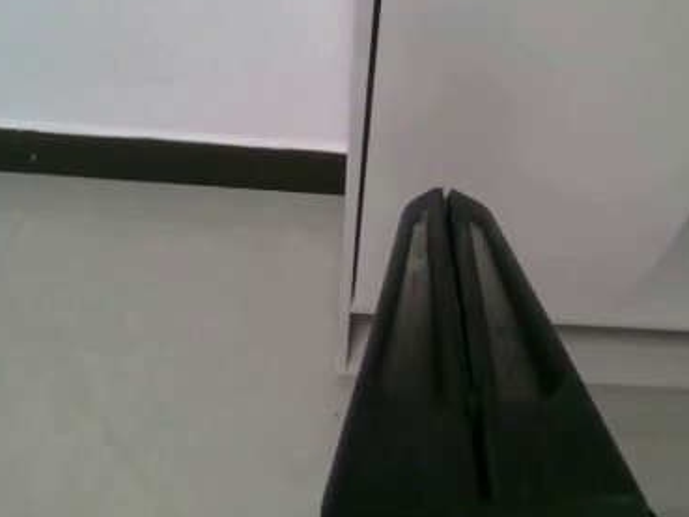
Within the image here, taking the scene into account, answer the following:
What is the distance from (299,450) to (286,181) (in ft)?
1.138

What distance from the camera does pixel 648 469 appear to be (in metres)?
0.649

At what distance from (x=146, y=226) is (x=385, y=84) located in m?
0.503

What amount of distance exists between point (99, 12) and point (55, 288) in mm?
319

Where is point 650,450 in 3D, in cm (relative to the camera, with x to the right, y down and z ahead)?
(34.8, 22.0, 66.4)

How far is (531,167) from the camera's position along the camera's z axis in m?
0.420

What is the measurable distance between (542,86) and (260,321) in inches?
17.95

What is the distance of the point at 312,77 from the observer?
2.302ft

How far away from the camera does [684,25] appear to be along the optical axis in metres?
0.329

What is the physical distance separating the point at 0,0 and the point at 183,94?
0.203m

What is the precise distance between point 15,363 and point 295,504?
342 millimetres

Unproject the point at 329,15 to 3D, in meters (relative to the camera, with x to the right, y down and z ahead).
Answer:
(-0.016, -0.261, 0.641)

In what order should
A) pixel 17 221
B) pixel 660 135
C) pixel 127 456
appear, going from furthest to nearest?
1. pixel 17 221
2. pixel 127 456
3. pixel 660 135

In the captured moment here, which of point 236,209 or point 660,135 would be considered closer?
point 660,135

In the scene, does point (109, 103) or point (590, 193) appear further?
point (109, 103)

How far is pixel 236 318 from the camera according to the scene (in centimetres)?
72.3

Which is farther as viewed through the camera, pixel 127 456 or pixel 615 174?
pixel 127 456

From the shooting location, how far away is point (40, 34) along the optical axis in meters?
0.680

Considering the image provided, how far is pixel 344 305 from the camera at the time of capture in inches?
22.06

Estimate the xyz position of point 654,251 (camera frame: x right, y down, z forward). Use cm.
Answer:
(26.2, -0.6, 49.1)

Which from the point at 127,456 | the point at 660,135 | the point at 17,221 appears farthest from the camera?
the point at 17,221

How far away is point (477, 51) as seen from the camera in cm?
35.0

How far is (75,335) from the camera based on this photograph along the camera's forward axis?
70.5 cm
